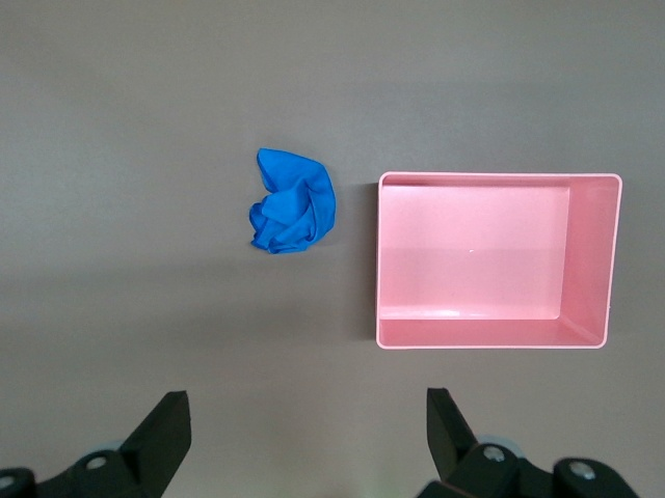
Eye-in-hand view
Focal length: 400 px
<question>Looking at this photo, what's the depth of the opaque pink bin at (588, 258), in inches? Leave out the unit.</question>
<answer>23.2</answer>
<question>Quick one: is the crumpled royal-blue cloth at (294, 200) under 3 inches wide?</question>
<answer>No</answer>
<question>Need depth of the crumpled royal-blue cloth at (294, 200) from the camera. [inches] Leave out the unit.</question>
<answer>23.4</answer>
